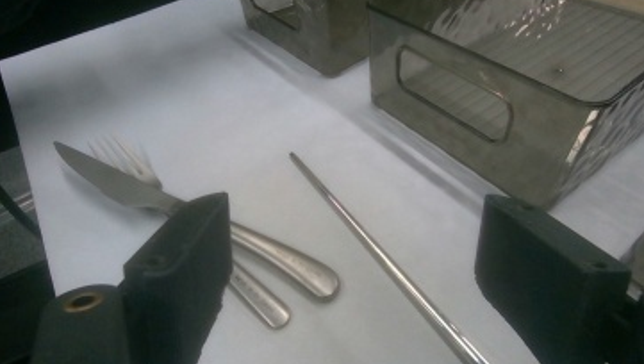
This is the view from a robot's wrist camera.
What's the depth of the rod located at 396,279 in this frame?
Roughly 7.9 inches.

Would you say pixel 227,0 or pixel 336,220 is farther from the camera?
Pixel 227,0.

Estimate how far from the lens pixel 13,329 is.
Roughly 11.6 inches.

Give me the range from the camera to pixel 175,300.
Roughly 2.6 inches.

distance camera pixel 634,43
Roughly 12.5 inches.

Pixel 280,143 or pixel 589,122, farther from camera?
Pixel 280,143.

